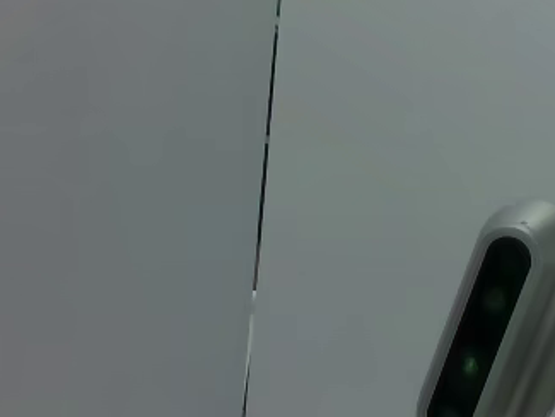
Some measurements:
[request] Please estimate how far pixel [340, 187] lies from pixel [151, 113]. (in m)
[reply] The vector from pixel [340, 187] to pixel [151, 113] has a length of 0.208 m.
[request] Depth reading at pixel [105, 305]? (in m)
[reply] The distance between the lens and pixel [105, 305] is 0.652 m.
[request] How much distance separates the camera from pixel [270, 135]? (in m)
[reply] Pixel [270, 135] appears at a camera distance of 0.872 m.
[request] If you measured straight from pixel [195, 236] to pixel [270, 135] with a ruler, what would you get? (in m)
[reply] The real-world distance between pixel [195, 236] and pixel [270, 135] is approximately 0.148 m.
